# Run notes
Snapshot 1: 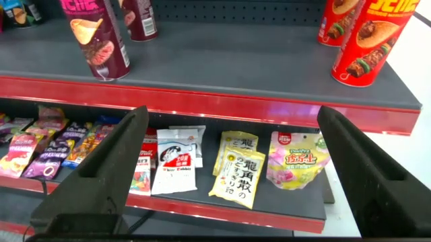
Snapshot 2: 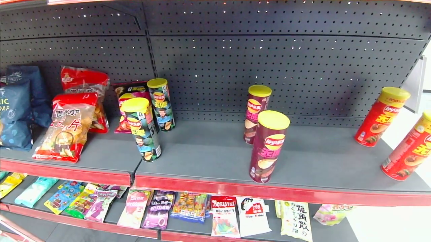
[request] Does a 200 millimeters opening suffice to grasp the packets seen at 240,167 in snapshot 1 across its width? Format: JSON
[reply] {"estimate": true}
